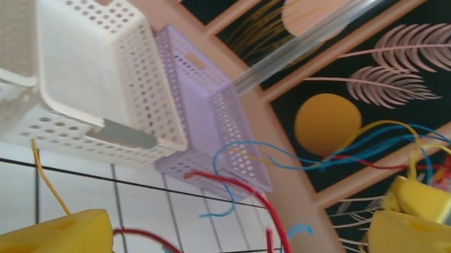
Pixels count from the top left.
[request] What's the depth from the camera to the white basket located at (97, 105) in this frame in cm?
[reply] 44.4 cm.
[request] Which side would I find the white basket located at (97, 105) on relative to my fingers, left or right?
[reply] Left.
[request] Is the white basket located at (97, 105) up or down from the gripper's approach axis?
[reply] Down.
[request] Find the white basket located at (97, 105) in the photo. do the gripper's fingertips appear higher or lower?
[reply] Lower.
